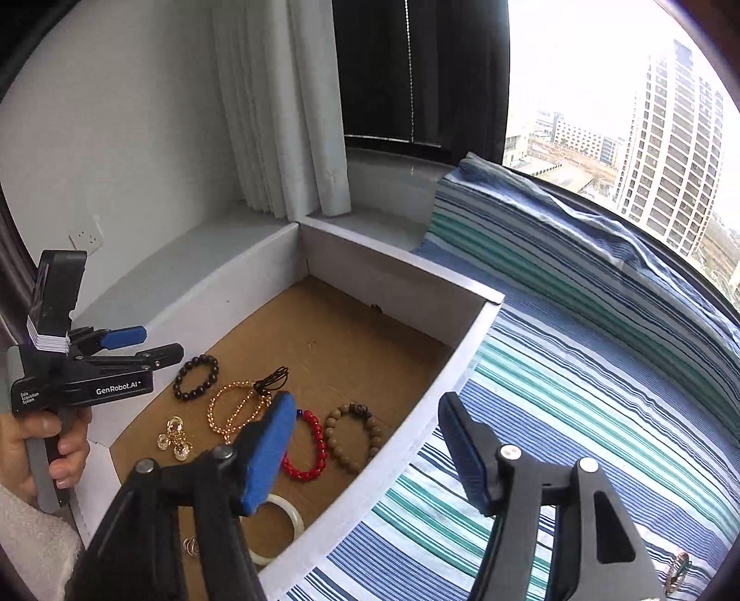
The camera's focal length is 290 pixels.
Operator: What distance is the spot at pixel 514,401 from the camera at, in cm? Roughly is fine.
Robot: 28 cm
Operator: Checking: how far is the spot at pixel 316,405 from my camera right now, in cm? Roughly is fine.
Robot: 27 cm
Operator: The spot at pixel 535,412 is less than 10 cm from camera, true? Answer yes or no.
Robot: no
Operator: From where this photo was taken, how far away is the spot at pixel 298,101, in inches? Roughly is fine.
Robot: 16 in
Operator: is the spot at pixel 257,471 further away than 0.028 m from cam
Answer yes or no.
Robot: yes
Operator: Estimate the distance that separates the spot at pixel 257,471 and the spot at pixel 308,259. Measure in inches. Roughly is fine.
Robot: 15 in
